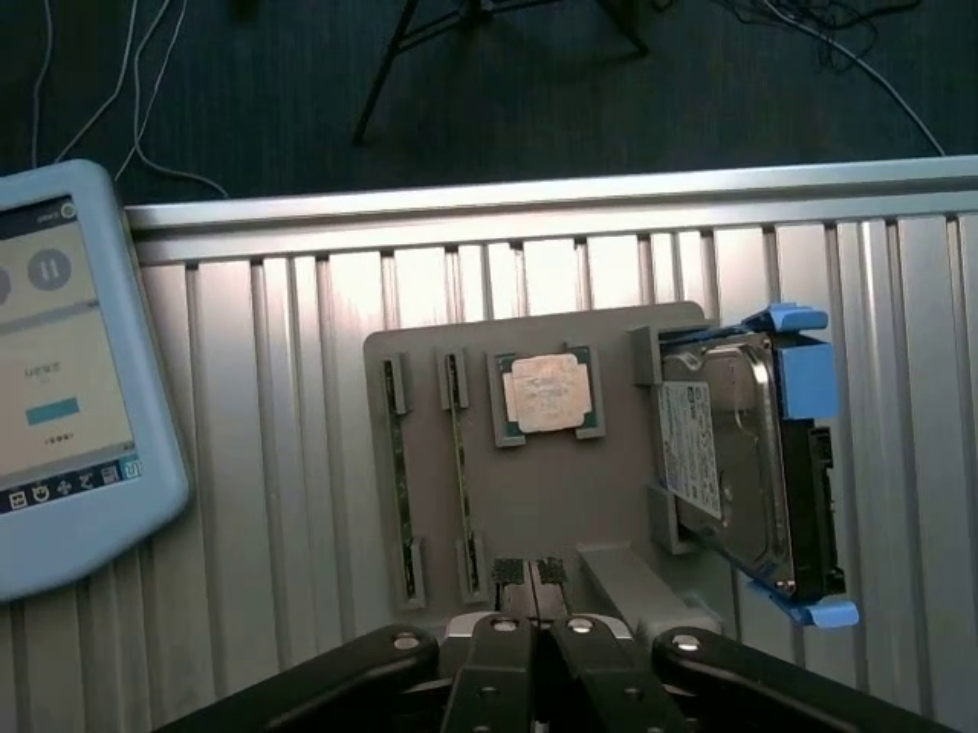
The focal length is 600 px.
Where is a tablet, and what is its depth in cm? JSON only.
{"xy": [61, 367], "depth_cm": 33.4}
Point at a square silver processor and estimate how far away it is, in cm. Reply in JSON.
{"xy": [546, 393], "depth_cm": 35.0}
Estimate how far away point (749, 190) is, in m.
0.38
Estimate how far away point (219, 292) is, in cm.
36.8
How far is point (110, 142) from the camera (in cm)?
120.5
